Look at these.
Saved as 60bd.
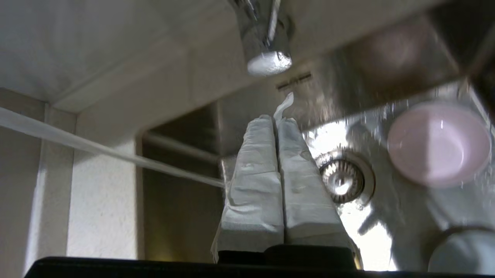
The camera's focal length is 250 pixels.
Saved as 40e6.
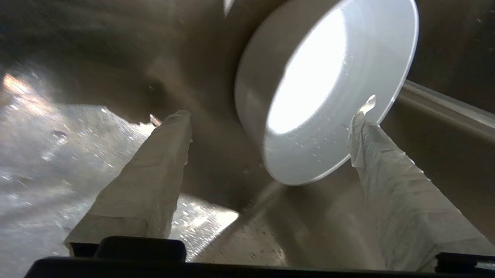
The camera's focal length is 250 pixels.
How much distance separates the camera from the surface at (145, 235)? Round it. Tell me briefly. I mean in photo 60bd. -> Roughly 34 cm from the viewpoint.
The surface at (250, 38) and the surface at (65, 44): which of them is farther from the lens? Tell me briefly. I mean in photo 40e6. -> The surface at (250, 38) is the more distant one.
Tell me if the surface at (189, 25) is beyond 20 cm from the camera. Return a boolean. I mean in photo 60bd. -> true
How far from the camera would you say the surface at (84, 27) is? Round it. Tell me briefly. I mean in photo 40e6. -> About 10 cm.
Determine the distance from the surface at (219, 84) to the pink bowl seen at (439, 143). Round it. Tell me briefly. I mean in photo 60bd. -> approx 35 cm
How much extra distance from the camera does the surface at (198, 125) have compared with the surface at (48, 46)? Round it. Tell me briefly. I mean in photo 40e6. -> 6 cm.
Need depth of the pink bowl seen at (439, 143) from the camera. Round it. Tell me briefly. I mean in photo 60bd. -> 39 cm.
